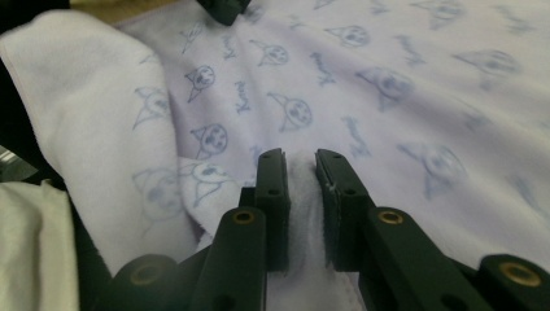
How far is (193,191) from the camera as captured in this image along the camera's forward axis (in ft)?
0.479

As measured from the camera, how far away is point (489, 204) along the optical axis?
0.120 m

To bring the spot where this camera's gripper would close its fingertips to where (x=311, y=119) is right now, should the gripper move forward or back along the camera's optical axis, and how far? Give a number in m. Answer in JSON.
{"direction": "forward", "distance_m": 0.069}

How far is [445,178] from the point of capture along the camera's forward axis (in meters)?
0.136

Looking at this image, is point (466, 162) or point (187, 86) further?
point (187, 86)

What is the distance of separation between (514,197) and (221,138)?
0.157 m

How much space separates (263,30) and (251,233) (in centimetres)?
20.8

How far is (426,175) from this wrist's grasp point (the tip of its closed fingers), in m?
0.074

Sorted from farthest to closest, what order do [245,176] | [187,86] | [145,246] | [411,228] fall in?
[187,86] → [245,176] → [145,246] → [411,228]

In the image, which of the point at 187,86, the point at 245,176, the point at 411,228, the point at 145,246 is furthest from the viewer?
the point at 187,86

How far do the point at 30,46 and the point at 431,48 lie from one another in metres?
0.272

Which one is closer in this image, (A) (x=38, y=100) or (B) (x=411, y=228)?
(B) (x=411, y=228)

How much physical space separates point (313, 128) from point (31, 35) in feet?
0.664

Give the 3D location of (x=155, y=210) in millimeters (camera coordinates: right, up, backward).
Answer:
(-59, -27, -138)

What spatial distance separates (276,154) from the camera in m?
0.116

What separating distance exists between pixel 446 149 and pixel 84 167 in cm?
19.8

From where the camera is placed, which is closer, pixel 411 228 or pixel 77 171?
pixel 411 228

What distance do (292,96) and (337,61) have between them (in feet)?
0.140

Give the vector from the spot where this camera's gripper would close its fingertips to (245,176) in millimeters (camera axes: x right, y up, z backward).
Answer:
(-26, -6, -56)

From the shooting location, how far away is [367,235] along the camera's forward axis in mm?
73

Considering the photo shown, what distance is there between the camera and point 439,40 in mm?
195

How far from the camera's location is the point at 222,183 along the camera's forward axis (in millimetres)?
150

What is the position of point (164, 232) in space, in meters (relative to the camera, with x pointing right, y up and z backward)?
(-0.052, -0.037, -0.133)

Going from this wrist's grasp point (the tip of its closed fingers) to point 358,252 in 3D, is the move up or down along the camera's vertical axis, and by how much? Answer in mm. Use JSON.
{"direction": "down", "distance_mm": 22}

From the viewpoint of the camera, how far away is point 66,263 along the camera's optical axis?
20.0 centimetres

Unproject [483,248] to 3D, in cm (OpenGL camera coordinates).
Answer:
(7.8, -3.5, -10.5)

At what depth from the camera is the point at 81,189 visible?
153 millimetres
